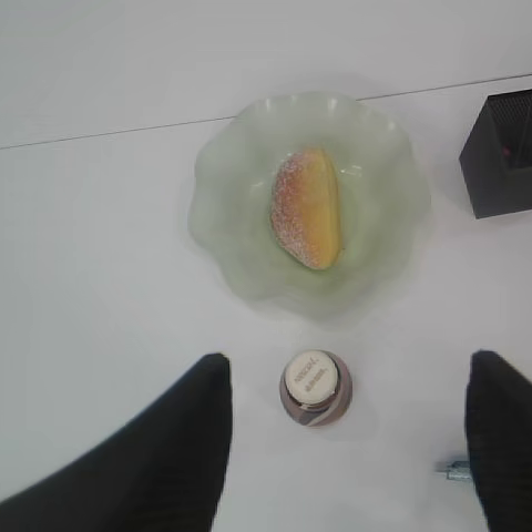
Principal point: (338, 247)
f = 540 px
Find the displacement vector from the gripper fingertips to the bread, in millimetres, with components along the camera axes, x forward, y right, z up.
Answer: (364, -32, 78)
